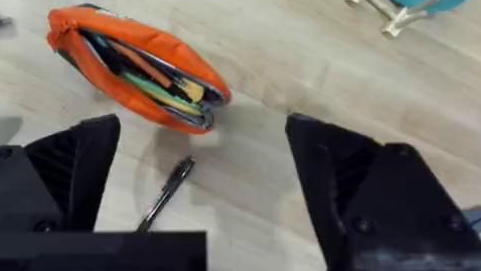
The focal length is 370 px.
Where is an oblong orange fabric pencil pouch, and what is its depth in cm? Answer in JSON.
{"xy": [134, 60], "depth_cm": 42.2}
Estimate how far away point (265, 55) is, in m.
0.493
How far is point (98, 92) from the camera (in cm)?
47.9
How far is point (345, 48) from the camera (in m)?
0.498
